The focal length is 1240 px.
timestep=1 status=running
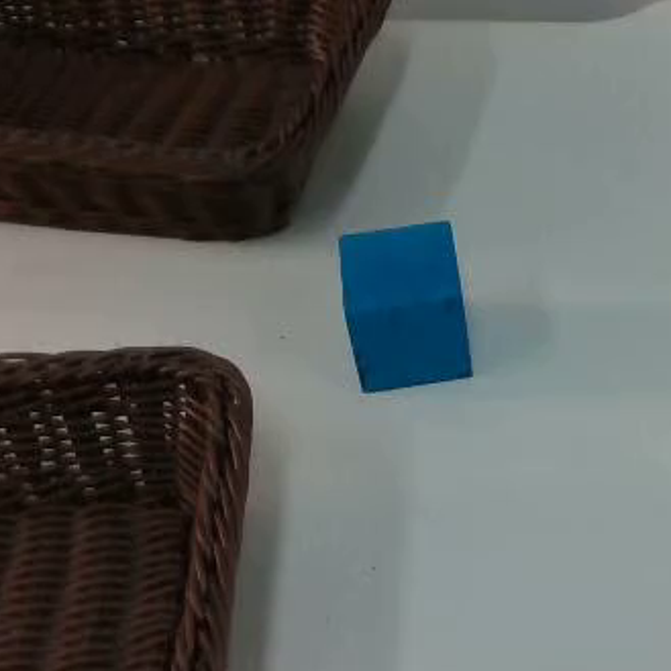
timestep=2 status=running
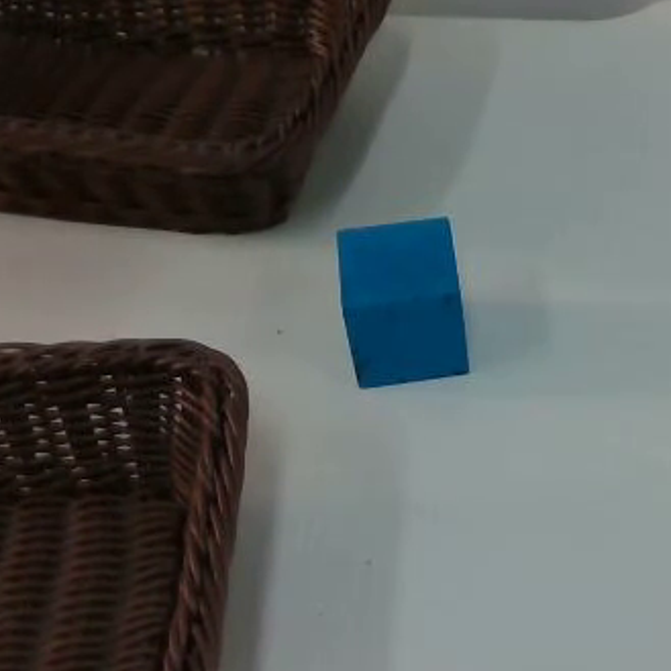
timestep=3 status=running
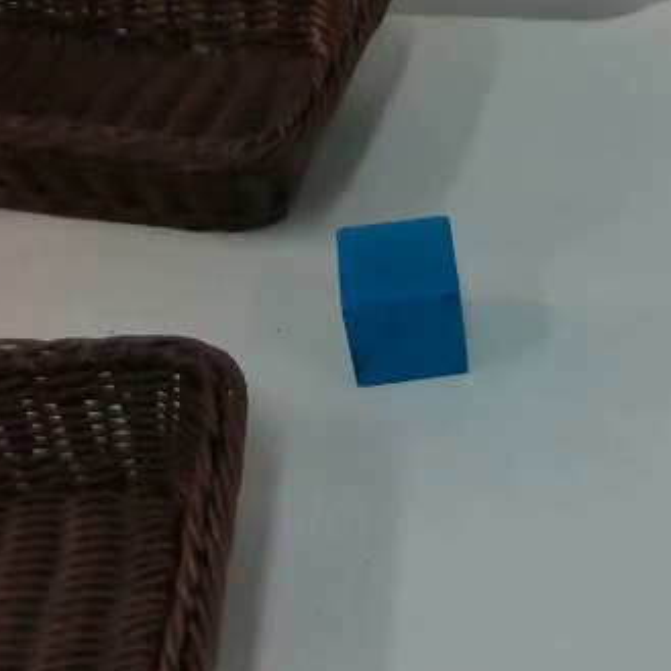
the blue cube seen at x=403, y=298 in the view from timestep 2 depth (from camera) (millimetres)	500
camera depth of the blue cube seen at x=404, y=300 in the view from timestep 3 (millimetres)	500
